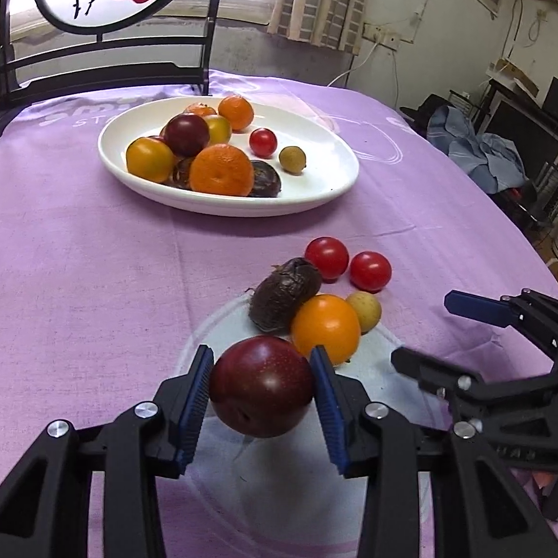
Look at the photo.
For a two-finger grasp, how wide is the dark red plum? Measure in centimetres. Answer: About 3.7 cm.
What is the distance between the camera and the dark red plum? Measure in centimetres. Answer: About 9.7 cm.
